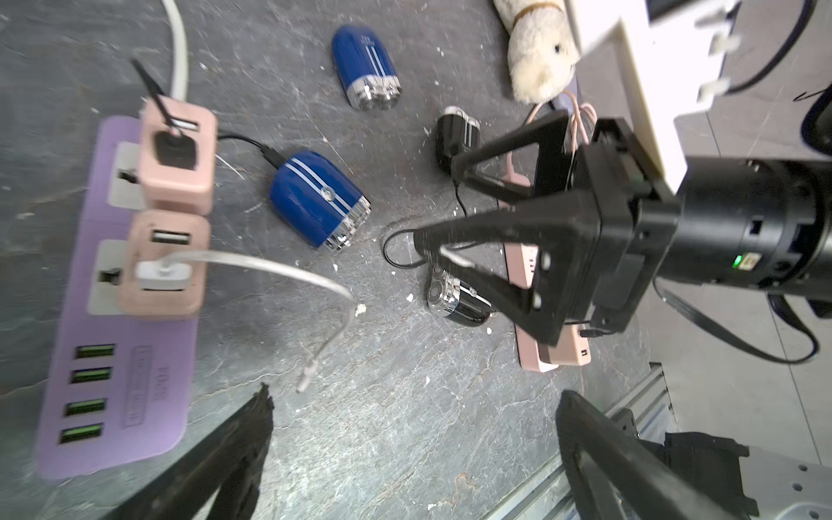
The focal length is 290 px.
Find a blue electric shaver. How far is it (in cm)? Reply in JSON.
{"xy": [318, 197], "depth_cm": 20.7}
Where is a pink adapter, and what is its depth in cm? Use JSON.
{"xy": [176, 154], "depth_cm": 11.7}
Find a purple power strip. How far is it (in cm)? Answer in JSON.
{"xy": [113, 359], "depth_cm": 13.4}
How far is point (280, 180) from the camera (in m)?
0.200
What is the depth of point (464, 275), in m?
0.145
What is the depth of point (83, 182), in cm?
16.2
